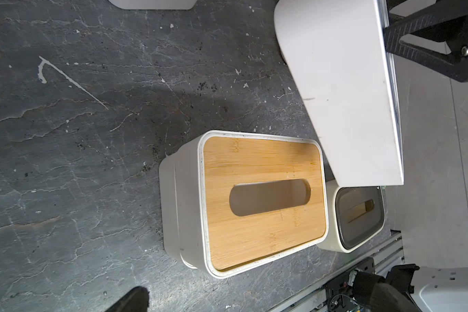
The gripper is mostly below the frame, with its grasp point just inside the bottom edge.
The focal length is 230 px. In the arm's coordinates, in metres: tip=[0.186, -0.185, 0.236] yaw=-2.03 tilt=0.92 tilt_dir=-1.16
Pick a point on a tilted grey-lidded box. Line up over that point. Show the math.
Tilted grey-lidded box: pixel (336, 81)
Spot straight below the gripper: (136, 249)
Error right in the picture ≈ 0.075 m
Error up in the picture ≈ 0.122 m
Picture right, in the arm's axes = (cos(yaw), sin(yaw)) = (cos(-2.03), sin(-2.03)) = (-0.443, -0.896)
Picture up, in the arm's axes = (-sin(yaw), cos(yaw)) = (0.896, -0.443)
Move = error right × picture right + error up × picture up = 0.075 × (-0.443, -0.896) + 0.122 × (0.896, -0.443) = (0.076, -0.121) m
New position = tip + move = (0.186, -0.185) + (0.076, -0.121) = (0.262, -0.306) m
Length of the move = √(0.076² + (-0.121)²) = 0.143 m
Lined up to begin with (within 0.02 m)? 0.143 ≥ 0.02, so no
